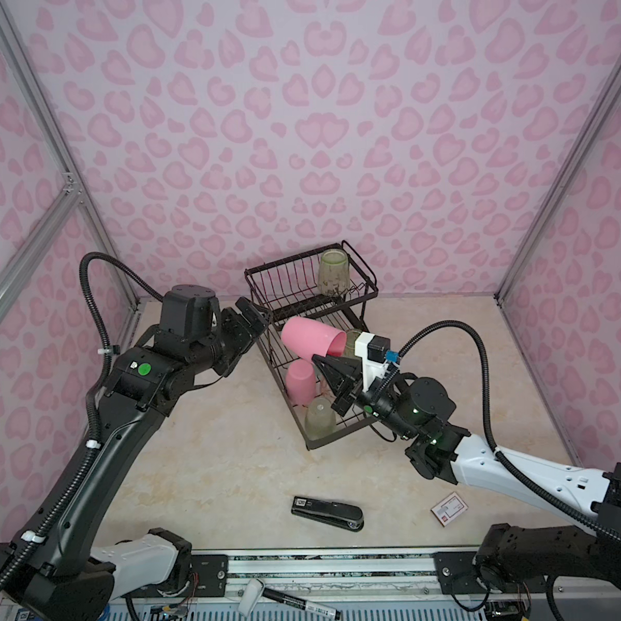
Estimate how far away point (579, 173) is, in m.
0.92
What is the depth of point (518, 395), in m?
1.01
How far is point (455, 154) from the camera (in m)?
0.93
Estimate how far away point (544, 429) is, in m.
0.95
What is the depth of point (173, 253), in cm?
112.8
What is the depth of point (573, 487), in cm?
46.0
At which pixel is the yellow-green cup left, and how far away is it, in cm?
(334, 264), 91.2 cm
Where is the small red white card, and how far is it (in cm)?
(452, 506), 82.2 cm
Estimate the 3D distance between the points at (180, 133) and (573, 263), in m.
1.00
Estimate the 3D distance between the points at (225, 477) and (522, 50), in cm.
108.5
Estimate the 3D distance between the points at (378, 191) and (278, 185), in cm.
25.7
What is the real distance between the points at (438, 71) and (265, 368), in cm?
78.1
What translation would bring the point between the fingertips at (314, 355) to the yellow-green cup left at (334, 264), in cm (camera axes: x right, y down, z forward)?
5.7, -20.0, 23.9
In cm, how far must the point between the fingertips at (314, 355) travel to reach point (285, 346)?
7.5
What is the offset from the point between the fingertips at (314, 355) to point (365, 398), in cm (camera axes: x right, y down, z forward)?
7.9, 6.6, -5.0
